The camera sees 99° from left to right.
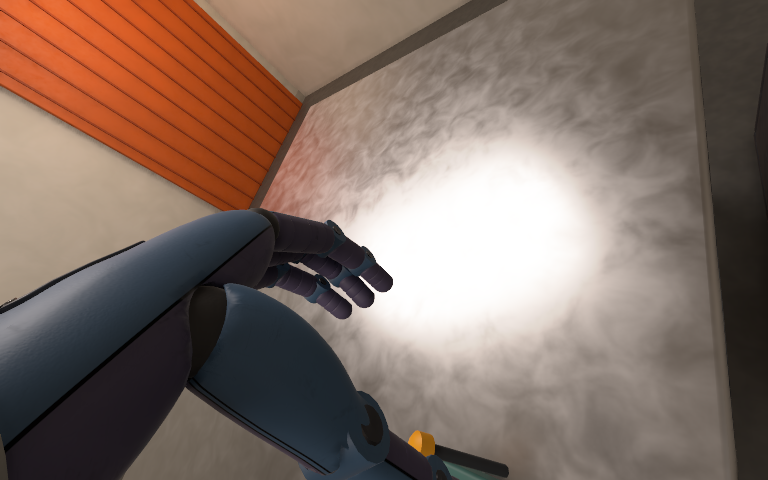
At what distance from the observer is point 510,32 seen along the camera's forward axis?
769mm

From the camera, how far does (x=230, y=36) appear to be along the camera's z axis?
3.700m

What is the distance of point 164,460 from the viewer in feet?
2.694

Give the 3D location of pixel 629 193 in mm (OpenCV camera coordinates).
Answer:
(322, -61, 434)

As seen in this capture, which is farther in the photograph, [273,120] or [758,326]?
[273,120]

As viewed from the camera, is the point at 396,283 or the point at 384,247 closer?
the point at 396,283

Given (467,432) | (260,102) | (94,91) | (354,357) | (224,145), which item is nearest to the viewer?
(467,432)

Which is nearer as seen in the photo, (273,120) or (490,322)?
(490,322)

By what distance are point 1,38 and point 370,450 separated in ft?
13.019

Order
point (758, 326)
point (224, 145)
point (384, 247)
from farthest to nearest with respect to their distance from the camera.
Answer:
point (224, 145), point (758, 326), point (384, 247)

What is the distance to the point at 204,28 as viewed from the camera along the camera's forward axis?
3.499 m

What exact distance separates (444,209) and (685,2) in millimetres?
487

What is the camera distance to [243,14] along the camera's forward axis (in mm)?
3590

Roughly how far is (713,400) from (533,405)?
0.523 ft

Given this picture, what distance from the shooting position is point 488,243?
0.533 meters

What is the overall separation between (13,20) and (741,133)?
4.425 m

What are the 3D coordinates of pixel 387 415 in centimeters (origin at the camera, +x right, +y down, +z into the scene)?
(0.5, 26.5, 49.9)

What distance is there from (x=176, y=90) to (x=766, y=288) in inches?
166.56

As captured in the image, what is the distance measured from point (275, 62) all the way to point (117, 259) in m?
4.730

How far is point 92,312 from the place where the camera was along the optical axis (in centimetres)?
6.0

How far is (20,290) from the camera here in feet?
8.204

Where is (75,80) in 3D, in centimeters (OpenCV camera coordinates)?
(-254.8, -131.7, 273.4)

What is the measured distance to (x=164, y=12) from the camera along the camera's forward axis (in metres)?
3.232
